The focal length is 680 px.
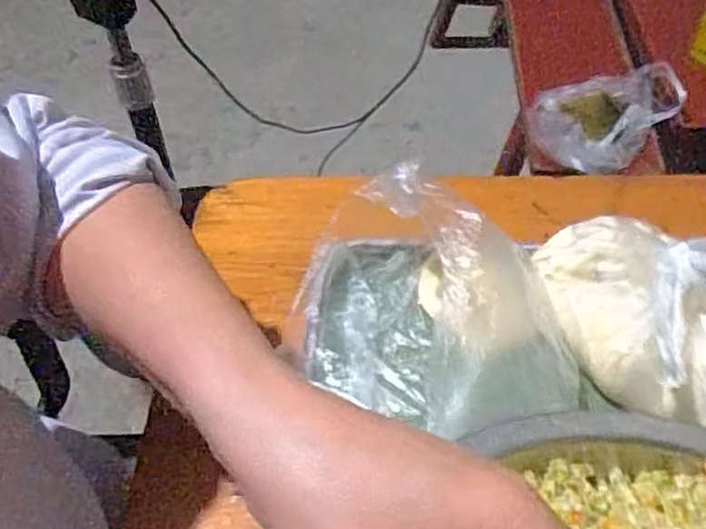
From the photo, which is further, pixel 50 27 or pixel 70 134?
pixel 50 27

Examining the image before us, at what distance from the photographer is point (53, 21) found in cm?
85.9

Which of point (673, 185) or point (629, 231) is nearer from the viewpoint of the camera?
point (629, 231)

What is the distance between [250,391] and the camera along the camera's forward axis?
21.9 centimetres

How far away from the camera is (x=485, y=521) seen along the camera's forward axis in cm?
19.4

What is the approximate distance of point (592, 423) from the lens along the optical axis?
1.038ft

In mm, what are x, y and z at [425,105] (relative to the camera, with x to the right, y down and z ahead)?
(208, -453, 1897)

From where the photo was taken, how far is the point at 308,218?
504mm

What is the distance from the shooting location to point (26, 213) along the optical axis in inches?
11.15

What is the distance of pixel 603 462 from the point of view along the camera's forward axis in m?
0.324

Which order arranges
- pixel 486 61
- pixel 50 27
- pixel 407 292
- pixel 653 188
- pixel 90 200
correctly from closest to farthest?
pixel 90 200, pixel 407 292, pixel 653 188, pixel 50 27, pixel 486 61

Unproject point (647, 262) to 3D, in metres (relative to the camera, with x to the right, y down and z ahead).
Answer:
(0.176, -0.001, 0.401)

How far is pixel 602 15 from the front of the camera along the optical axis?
140.1cm

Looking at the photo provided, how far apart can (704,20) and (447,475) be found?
3.109 feet

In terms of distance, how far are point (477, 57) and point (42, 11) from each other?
3.973ft

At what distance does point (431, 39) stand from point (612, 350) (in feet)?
5.648

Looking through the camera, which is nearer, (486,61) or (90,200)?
(90,200)

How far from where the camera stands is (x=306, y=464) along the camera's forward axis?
20.2cm

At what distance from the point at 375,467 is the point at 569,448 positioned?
147mm

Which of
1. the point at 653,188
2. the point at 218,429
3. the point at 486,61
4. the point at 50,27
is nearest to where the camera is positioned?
the point at 218,429

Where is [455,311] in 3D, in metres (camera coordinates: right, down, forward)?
(0.053, 0.024, 0.349)

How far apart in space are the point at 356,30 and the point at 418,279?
1.692 meters

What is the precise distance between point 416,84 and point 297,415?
5.772 feet
